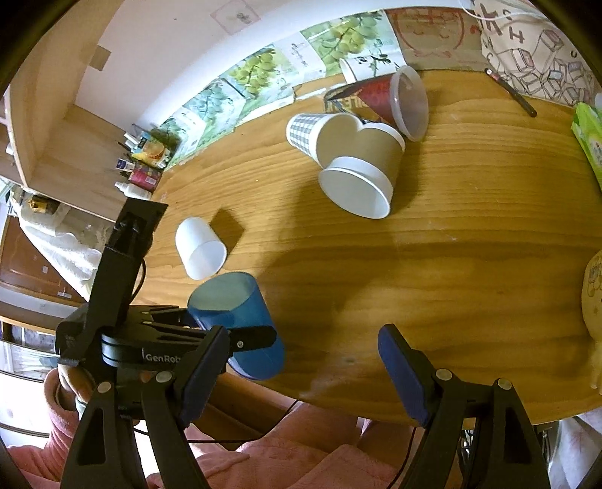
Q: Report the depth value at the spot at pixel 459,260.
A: 0.178 m.
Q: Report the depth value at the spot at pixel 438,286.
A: 0.183 m.
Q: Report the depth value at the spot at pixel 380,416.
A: 0.177 m.
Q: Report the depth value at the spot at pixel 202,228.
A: 0.306 m.
